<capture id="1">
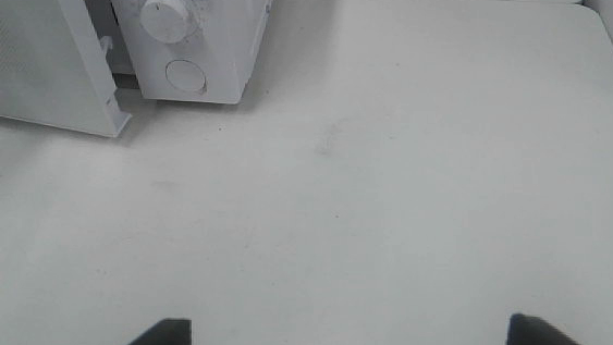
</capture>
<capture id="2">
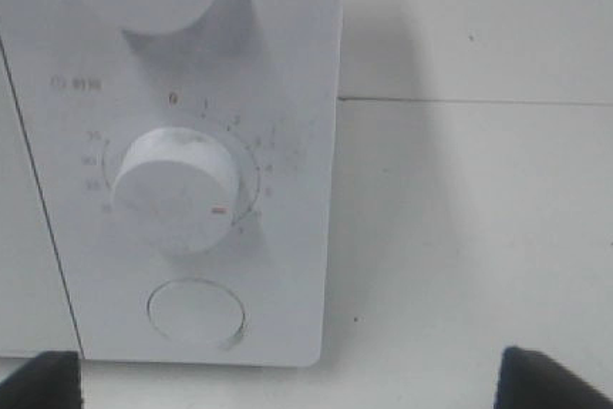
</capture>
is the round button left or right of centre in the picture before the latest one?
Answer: left
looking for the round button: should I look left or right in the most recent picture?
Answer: left
